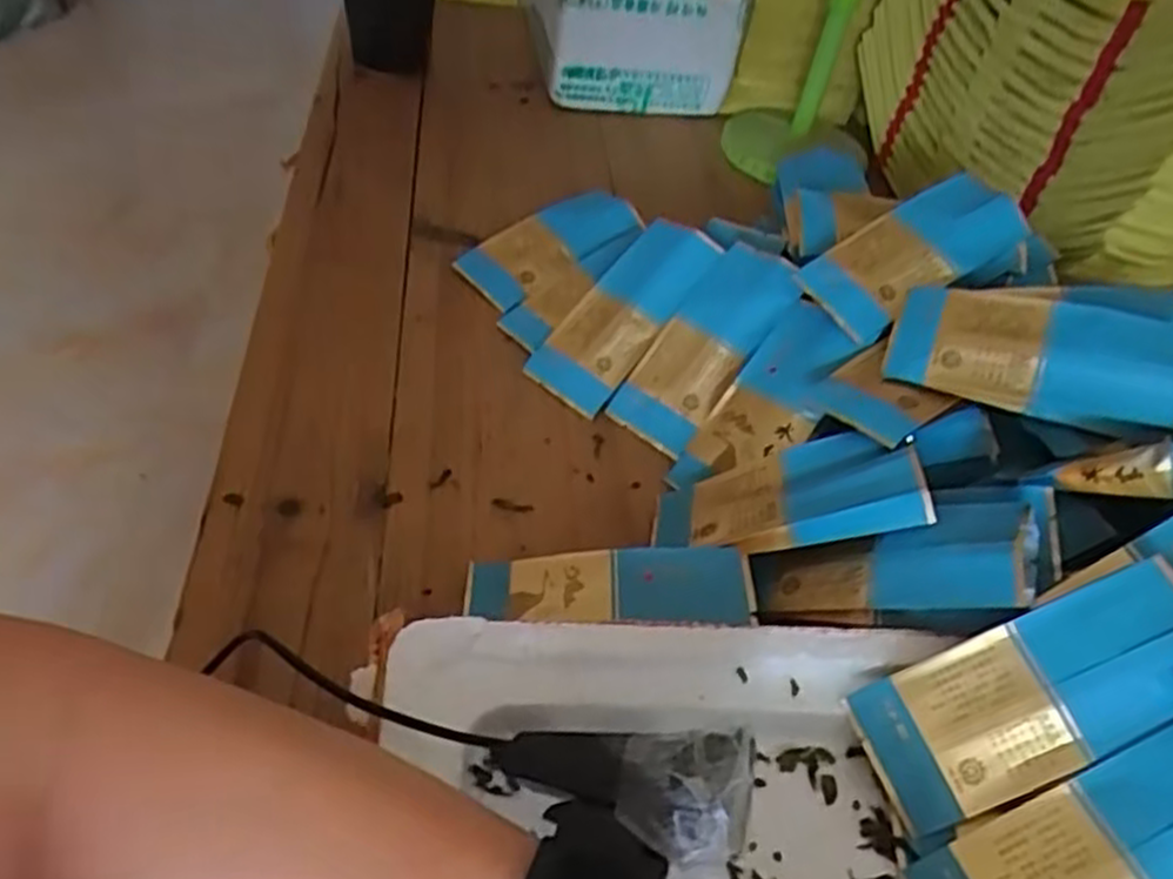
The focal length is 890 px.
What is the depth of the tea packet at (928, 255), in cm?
48.1
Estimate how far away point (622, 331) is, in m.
0.519
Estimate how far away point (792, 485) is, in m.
0.415
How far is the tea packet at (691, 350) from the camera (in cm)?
50.4
